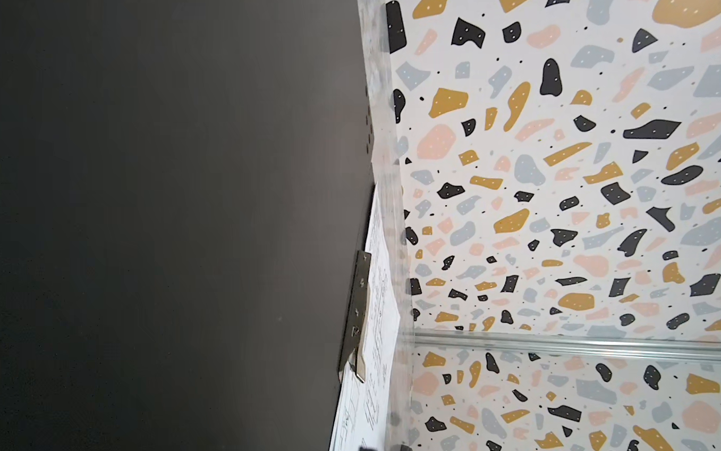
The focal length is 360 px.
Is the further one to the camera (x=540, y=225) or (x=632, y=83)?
(x=540, y=225)

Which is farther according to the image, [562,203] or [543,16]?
[562,203]

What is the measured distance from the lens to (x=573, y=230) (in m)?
0.704

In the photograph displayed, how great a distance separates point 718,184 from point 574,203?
17.4cm

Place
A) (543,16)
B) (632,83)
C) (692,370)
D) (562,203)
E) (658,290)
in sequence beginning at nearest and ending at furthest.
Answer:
(543,16), (632,83), (562,203), (658,290), (692,370)

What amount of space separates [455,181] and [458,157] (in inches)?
1.71

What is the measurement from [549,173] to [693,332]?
506 mm

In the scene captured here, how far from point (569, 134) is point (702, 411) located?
2.024 feet

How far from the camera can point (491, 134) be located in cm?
60.8

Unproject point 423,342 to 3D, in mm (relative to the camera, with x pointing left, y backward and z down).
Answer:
(-155, -922, 283)

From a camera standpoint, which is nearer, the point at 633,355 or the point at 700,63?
the point at 700,63

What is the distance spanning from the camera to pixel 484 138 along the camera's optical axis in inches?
24.11

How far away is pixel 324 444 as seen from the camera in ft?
0.575

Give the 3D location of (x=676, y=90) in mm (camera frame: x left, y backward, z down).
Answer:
(-394, -553, -155)

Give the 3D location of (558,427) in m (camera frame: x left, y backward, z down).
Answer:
(-0.405, -0.777, 0.398)

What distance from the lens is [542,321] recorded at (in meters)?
0.863

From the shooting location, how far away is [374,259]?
339 mm

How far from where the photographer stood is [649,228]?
68.9 cm

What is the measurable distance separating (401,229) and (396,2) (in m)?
0.298

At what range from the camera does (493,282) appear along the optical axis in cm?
80.6

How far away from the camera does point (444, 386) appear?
852mm

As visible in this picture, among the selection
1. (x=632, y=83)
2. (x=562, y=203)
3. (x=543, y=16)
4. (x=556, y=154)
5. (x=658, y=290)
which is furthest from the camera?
(x=658, y=290)

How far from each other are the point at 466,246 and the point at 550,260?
15.4 cm
